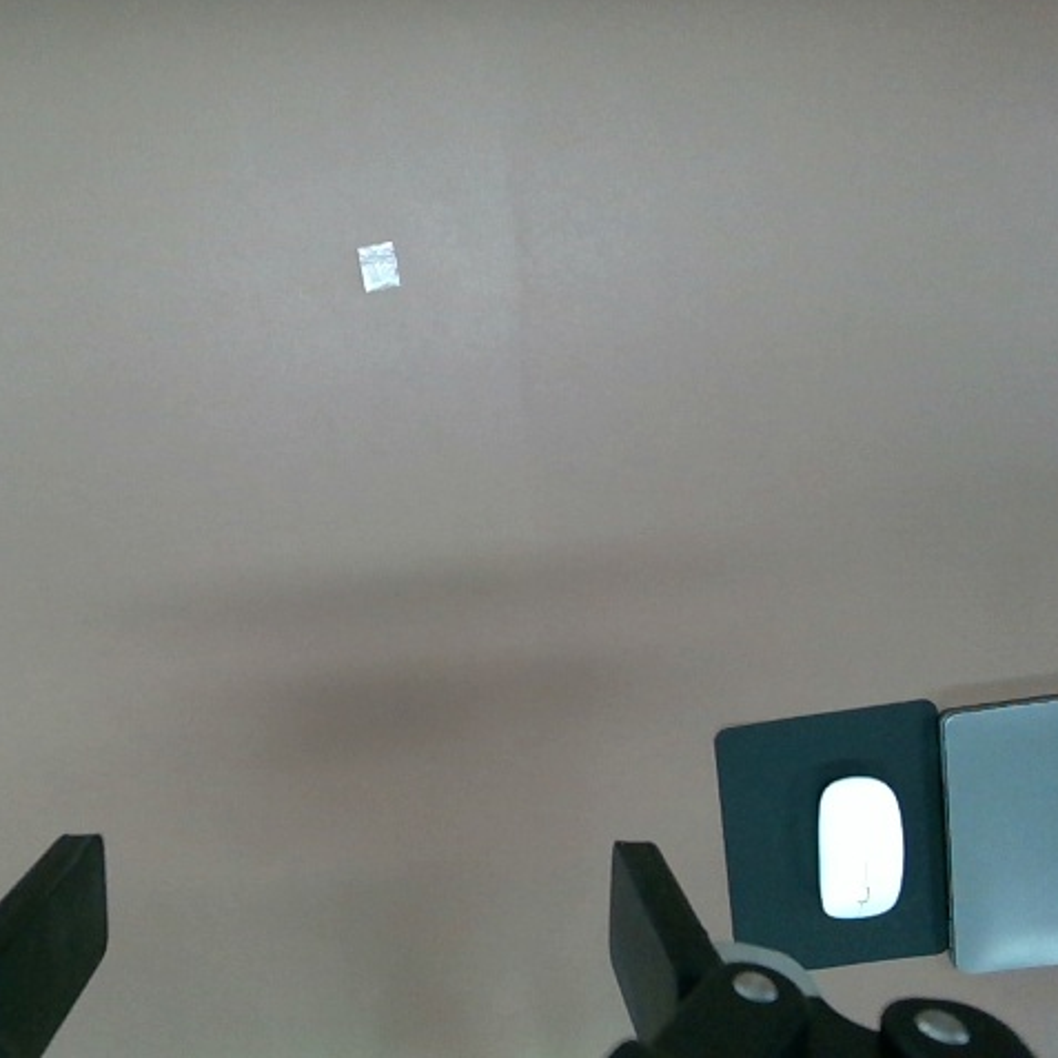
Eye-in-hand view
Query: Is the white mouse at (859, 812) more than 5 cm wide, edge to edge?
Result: Yes.
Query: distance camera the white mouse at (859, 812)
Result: About 62.2 cm.
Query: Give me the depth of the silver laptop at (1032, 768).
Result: About 62.3 cm.
